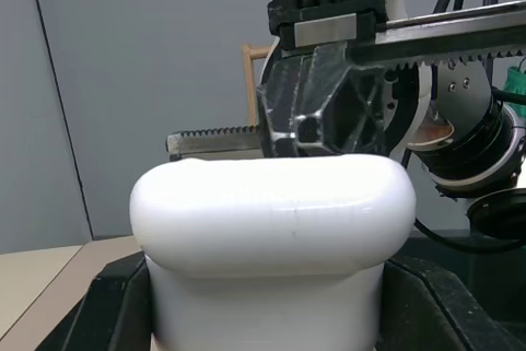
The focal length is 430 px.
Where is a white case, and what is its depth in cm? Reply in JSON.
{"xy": [268, 250], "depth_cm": 7.2}
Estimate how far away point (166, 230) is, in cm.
7.2
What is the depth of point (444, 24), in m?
0.108
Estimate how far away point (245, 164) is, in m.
0.076
